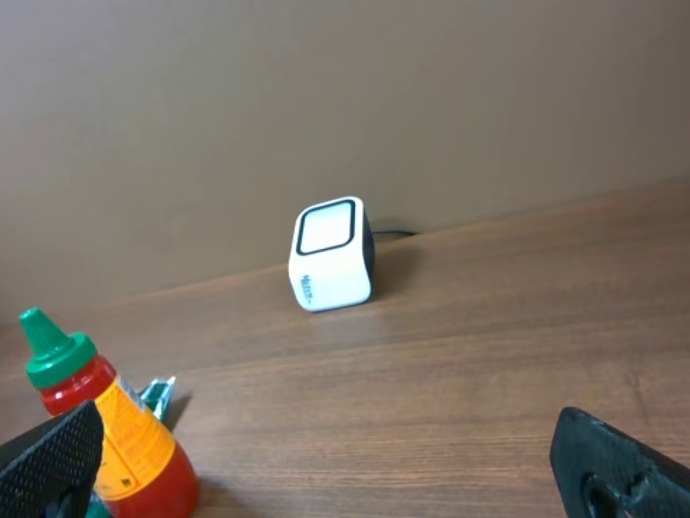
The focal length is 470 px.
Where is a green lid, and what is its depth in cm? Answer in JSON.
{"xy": [65, 351], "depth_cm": 28.5}
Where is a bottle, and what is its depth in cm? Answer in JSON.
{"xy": [145, 476], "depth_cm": 30.9}
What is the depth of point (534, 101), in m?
0.524
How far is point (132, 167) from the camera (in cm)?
69.1
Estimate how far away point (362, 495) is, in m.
0.305
